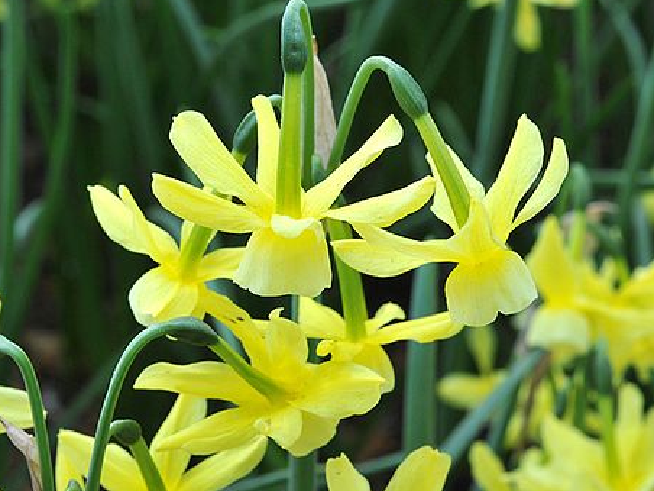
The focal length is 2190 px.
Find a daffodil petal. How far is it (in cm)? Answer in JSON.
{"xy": [203, 206], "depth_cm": 33.8}
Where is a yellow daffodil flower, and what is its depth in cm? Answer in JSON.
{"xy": [261, 215], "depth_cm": 34.5}
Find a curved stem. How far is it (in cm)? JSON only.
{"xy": [112, 399], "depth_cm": 34.4}
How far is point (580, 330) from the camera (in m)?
0.499
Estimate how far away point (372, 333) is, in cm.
36.4
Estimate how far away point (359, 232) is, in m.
0.334
